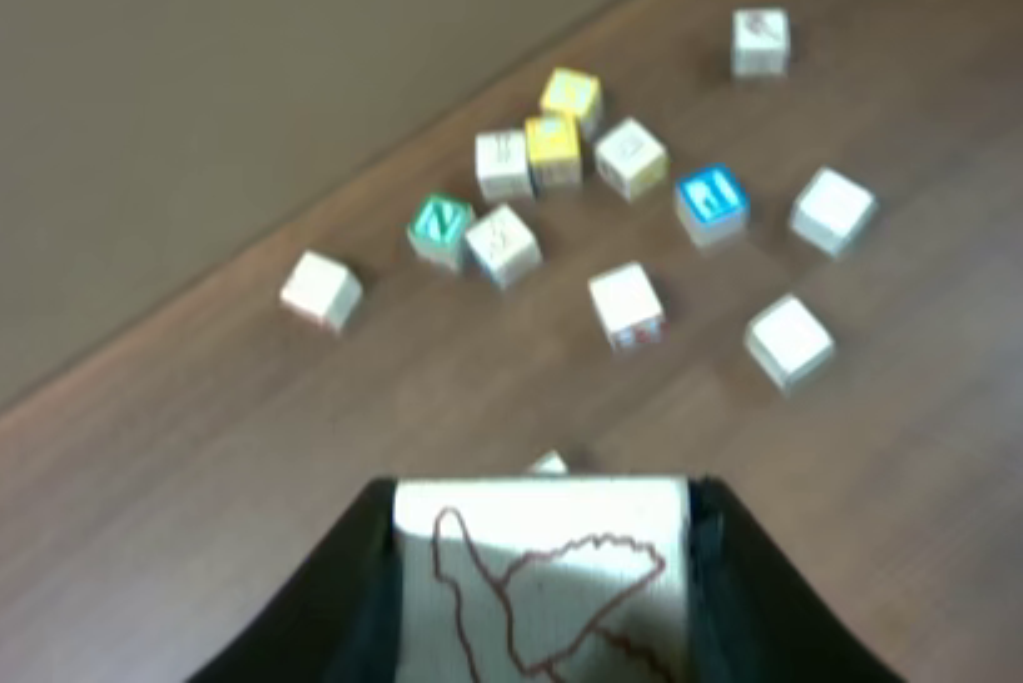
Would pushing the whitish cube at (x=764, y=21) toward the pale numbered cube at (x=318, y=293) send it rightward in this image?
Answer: No.
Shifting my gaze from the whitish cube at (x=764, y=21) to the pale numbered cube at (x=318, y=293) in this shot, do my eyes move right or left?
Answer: Left.
